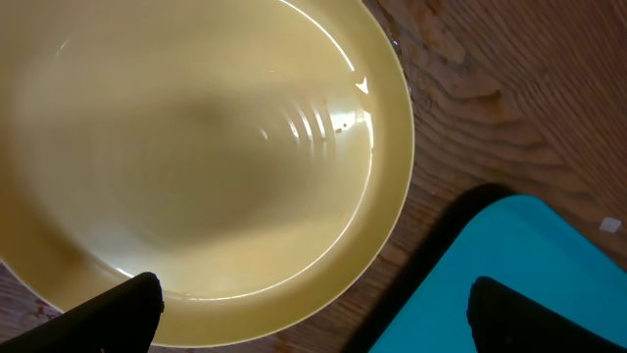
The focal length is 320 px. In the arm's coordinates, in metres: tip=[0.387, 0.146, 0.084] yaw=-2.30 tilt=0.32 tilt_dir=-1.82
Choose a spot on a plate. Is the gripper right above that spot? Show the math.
Plate: pixel (208, 122)
Going straight down, the gripper lands at: (266, 190)
Error right in the picture: about -0.028 m
Error up in the picture: about 0.038 m
Picture right, in the arm's axes = (cos(yaw), sin(yaw)) = (cos(-2.30), sin(-2.30)) = (-0.666, -0.746)
Picture up, in the arm's axes = (-sin(yaw), cos(yaw)) = (0.746, -0.666)
Move = error right * picture right + error up * picture up = -0.028 * (-0.666, -0.746) + 0.038 * (0.746, -0.666) = (0.047, -0.004) m
New position = tip + move = (0.387, 0.146) + (0.047, -0.004) = (0.434, 0.142) m
Distance to move = sqrt(0.047^2 + (-0.004)^2) = 0.047 m
Lined up (within 0.02 m)? 0.047 >= 0.02, so no
